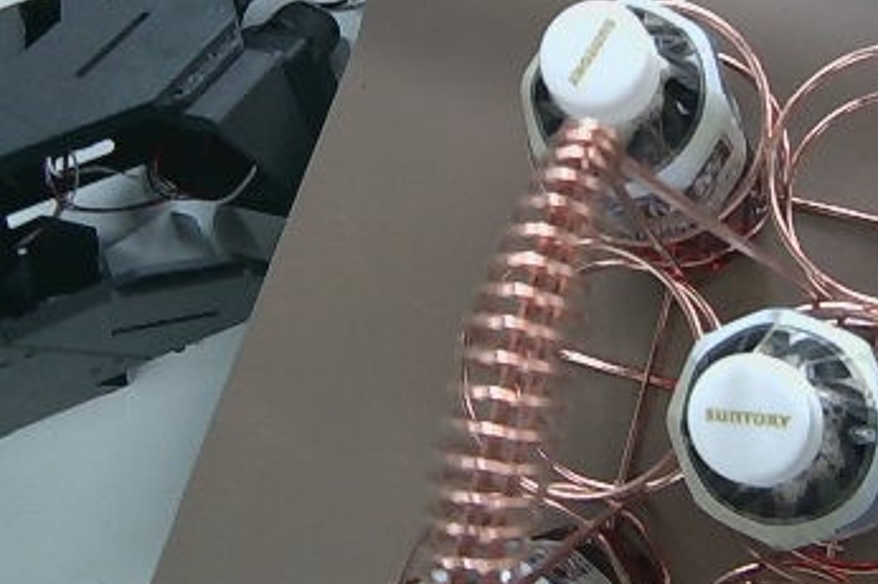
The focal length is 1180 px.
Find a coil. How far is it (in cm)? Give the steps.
Pixel: (491, 463)
Endpoints: (462, 389), (551, 410)
Span in pixels = √((551 - 462)² + (410 - 389)²) = 91 px
Real span ≈ 2.3 cm
Depth = focal length · real span / span in pixels = 1180 · 2.3 / 91 = 29.8 cm
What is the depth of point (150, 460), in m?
0.665
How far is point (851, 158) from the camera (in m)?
0.493
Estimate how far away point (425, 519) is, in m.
0.509
